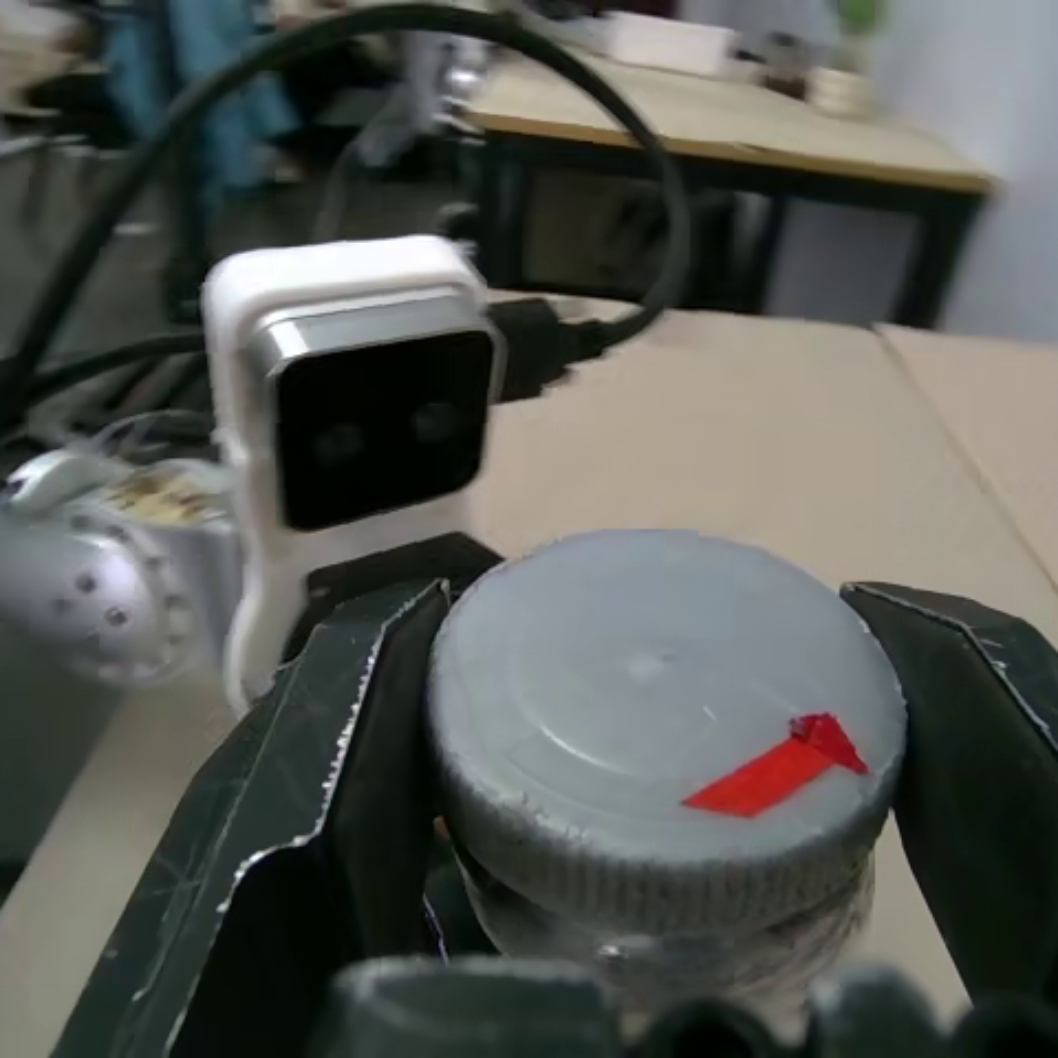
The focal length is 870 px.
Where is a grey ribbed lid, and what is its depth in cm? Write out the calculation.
Pixel: (620, 666)
Edges: (433, 731), (904, 731)
Apparent size = 904 - 433 = 471 px
Physical size ≈ 4.2 cm
Depth = focal length · physical size / apparent size = 870 · 4.2 / 471 = 7.8 cm
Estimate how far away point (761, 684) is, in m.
0.081
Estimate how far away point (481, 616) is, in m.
0.089
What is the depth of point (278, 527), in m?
0.157
